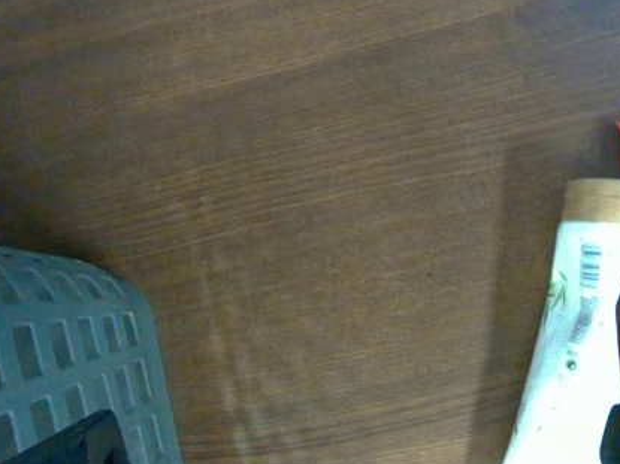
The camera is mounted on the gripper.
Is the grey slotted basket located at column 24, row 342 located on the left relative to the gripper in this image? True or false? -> true
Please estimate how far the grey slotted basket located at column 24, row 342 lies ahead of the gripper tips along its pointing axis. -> 10.9 centimeters
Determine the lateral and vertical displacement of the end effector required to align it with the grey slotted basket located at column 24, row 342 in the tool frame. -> left 15.5 centimeters, down 5.6 centimeters
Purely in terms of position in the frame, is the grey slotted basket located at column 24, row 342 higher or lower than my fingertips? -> higher
